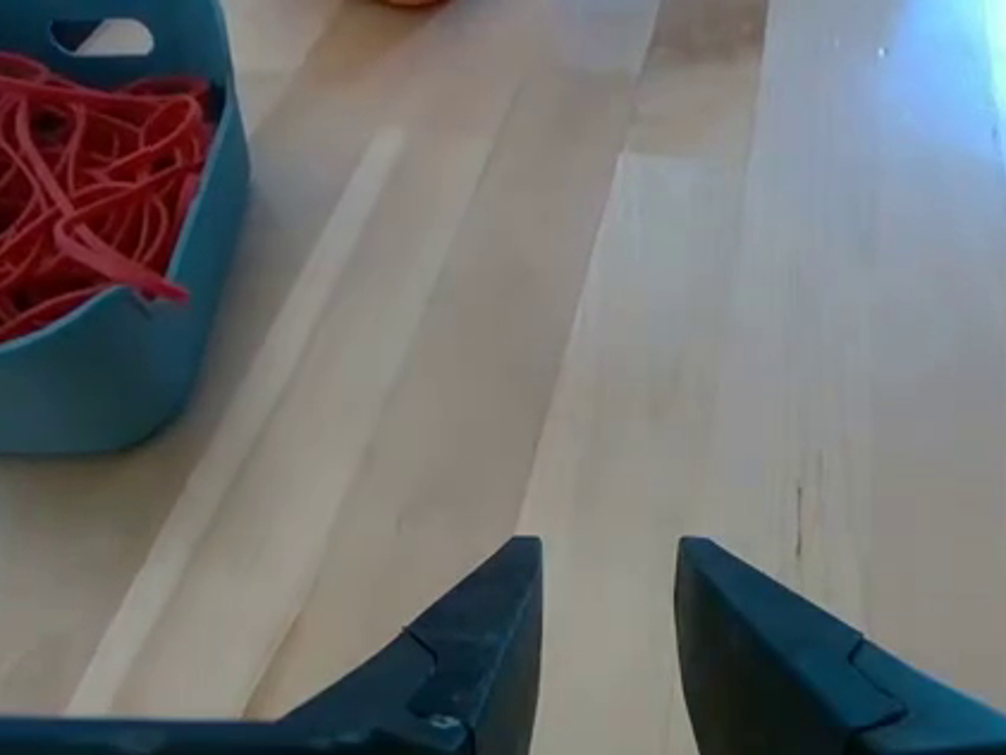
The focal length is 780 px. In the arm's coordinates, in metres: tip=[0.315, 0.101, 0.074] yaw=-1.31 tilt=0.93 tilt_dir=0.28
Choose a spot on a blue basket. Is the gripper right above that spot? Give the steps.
Blue basket: pixel (84, 385)
Spot straight below the gripper: (595, 723)
Offset right in the picture ≈ -0.124 m
Offset up in the picture ≈ 0.070 m
Picture right, in the arm's axes = (cos(yaw), sin(yaw)) = (cos(-1.31), sin(-1.31)) = (0.258, -0.966)
Picture up, in the arm's axes = (-sin(yaw), cos(yaw)) = (0.966, 0.258)
Move = offset right × picture right + offset up × picture up = -0.124 × (0.258, -0.966) + 0.070 × (0.966, 0.258) = (0.036, 0.138) m
Target = tip + move = (0.315, 0.101) + (0.036, 0.138) = (0.351, 0.239) m
Distance to move = √(0.036² + 0.138²) = 0.143 m
Lined up (within 0.02 m)? 0.143 ≥ 0.02, so no
